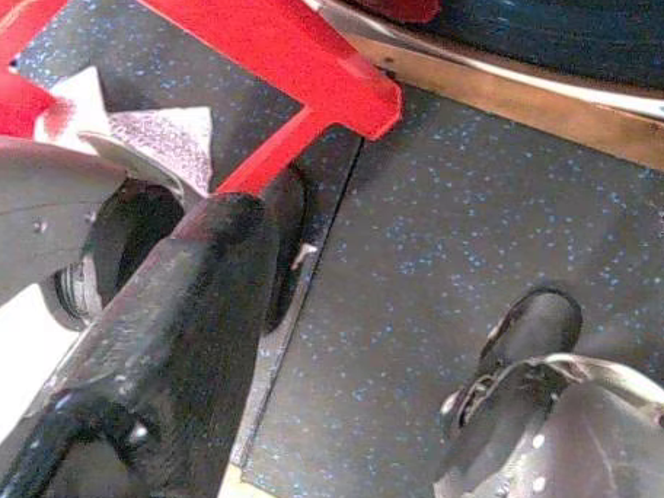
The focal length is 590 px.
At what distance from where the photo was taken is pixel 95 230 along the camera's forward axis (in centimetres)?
29.0

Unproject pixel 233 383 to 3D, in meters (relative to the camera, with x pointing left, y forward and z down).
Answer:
(0.013, 0.077, 0.017)

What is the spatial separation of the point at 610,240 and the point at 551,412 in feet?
1.284

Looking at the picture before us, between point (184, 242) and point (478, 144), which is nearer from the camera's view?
point (184, 242)

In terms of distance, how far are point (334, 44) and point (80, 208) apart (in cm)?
25.2

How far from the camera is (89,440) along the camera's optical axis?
63 mm

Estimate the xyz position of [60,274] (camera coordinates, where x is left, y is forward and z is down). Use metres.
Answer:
(0.135, 0.294, 0.012)

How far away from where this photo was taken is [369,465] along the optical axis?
641 mm

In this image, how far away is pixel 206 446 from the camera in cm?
7.0

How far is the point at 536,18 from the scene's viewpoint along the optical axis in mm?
495

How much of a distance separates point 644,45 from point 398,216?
28.8 centimetres

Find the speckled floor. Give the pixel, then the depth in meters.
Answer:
[399,230], 0.615 meters

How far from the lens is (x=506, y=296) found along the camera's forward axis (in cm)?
58.5

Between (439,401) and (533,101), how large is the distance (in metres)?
0.350

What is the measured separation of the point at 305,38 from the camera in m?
0.397

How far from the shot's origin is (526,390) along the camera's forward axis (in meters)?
0.245

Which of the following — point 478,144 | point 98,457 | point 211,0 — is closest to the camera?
point 98,457
